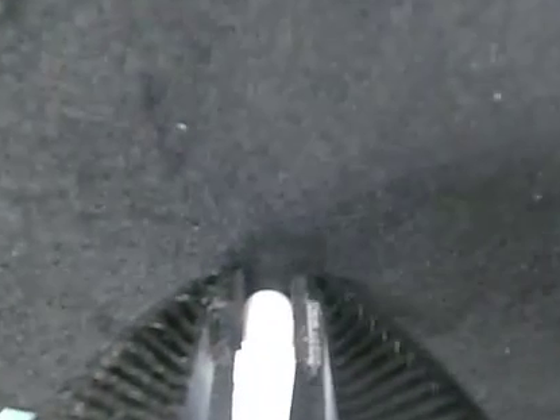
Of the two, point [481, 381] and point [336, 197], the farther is point [481, 381].
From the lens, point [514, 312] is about 129 mm away.
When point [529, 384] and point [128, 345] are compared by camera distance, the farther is point [529, 384].
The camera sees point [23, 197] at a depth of 125 mm.
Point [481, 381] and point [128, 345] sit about 82 mm from each other.
